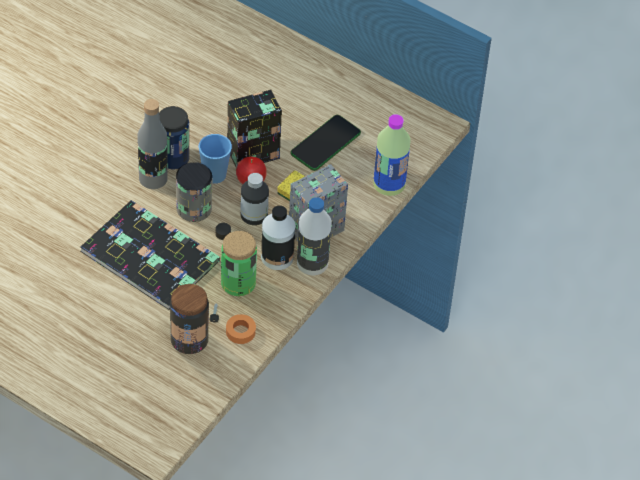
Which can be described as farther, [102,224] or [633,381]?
[633,381]

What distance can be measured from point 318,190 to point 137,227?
0.389 m

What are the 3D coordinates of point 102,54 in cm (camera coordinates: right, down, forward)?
(-47.5, -40.5, 482.8)

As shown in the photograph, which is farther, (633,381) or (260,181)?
(633,381)

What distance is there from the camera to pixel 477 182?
564.2 centimetres

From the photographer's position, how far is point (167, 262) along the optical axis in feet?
14.641

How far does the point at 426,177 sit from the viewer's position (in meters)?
4.668

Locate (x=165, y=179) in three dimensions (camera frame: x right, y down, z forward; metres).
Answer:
(-0.321, -0.126, 4.597)

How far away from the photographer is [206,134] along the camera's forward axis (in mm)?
4698

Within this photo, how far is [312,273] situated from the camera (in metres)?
4.471

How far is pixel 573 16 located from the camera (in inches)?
237.18

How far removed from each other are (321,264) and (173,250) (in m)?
0.302

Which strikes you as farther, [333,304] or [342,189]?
[333,304]

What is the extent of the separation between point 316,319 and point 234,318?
98.8 cm

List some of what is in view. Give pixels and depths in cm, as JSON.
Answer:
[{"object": "jar", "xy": [176, 135], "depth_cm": 454.3}, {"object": "box", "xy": [254, 127], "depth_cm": 455.2}]

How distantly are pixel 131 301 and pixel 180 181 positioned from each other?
10.43 inches

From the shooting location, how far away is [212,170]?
15.006ft

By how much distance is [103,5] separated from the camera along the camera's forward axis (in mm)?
4920
